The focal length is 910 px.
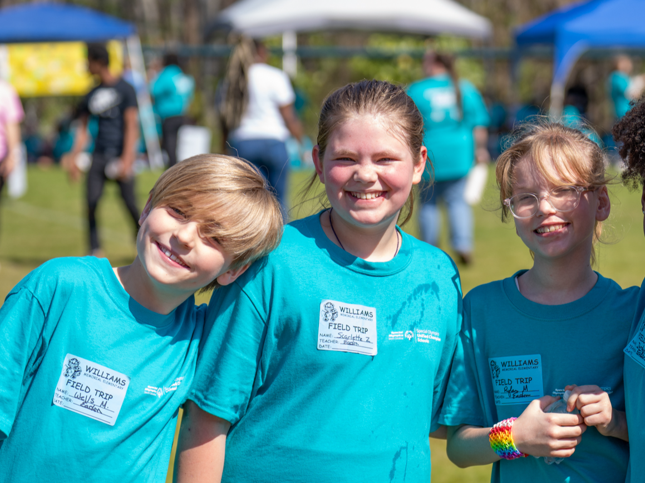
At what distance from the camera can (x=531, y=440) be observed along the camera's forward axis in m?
1.90

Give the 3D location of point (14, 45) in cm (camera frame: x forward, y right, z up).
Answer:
(1782, -583, 374)

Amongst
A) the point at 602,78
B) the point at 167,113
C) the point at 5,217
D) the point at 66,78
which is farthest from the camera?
the point at 602,78

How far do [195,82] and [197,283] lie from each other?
878 inches

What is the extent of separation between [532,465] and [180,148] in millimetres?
14388

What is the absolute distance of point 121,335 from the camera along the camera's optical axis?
1995 mm

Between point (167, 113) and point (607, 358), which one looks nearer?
point (607, 358)

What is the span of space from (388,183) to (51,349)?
0.80 m

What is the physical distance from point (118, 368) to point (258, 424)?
321 mm

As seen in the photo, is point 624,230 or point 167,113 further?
point 167,113

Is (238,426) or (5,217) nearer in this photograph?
(238,426)

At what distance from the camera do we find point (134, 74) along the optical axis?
53.7 ft

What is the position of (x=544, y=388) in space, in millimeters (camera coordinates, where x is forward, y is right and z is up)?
(2013, 500, -332)

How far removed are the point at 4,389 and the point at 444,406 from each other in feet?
3.15

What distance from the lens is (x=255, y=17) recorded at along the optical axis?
56.8ft

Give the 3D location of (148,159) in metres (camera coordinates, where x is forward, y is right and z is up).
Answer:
(18.04, -3.37, 1.61)

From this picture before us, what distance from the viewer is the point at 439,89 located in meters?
7.48

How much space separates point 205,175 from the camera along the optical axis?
2.00m

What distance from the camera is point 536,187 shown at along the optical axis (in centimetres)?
204

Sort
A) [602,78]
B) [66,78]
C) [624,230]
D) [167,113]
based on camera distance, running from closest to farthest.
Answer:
[624,230], [167,113], [66,78], [602,78]

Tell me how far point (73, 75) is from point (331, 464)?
668 inches

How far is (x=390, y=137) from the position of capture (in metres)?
2.03

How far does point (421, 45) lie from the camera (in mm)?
21520
